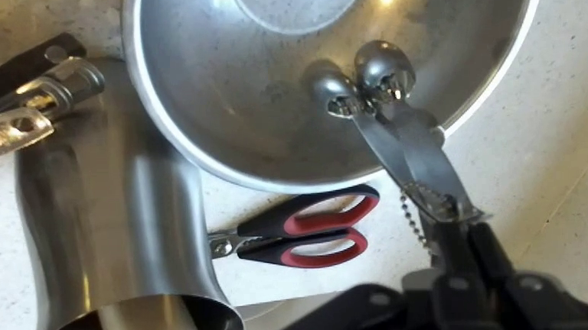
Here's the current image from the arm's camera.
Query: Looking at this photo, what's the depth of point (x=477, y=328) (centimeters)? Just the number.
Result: 9.6
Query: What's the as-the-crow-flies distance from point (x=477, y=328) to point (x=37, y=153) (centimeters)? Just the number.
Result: 22.7
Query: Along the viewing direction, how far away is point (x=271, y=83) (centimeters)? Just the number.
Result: 32.9
